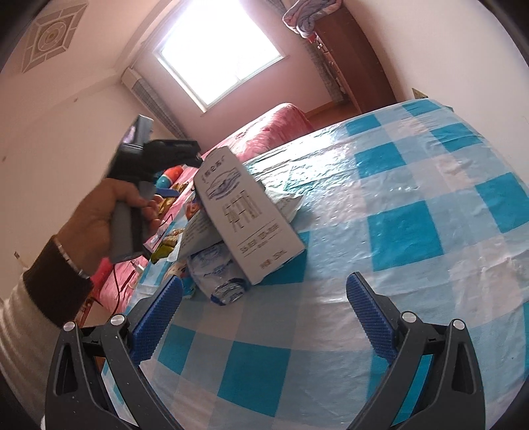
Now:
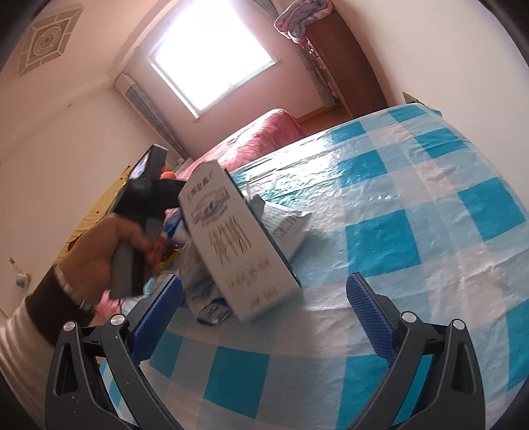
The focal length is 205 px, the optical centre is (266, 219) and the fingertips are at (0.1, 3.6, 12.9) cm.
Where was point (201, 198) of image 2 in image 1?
[215, 177]
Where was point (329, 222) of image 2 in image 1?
[350, 212]
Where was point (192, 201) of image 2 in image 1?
[207, 181]
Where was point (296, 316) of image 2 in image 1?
[318, 308]
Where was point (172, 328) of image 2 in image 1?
[180, 321]
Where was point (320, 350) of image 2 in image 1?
[345, 343]
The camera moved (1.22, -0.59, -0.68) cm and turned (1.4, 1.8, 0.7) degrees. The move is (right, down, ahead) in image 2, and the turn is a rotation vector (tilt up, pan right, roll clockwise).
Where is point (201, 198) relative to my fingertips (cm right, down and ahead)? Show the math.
Match in image 1: (215, 177)
Lens distortion: too large to triangulate
Depth by eye ≈ 19.2 cm
Right of the camera ≈ -6.3 cm
Down from the camera ≈ -2.0 cm
From the fingertips = (right, down, depth) - fingertips = (-6.3, -2.0, 19.2) - (0.1, 3.6, 12.9) = (-6.4, -5.6, 6.3) cm
Between the fingers? no
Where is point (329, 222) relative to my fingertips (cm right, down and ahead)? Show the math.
Match in image 1: (350, 212)
Lens distortion: too large to triangulate
Depth by eye ≈ 19.0 cm
Right of the camera ≈ 6.1 cm
Down from the camera ≈ 0.4 cm
From the fingertips = (right, down, depth) - fingertips = (6.1, 0.4, 19.0) - (0.1, 3.6, 12.9) = (6.0, -3.2, 6.1) cm
Between the fingers? no
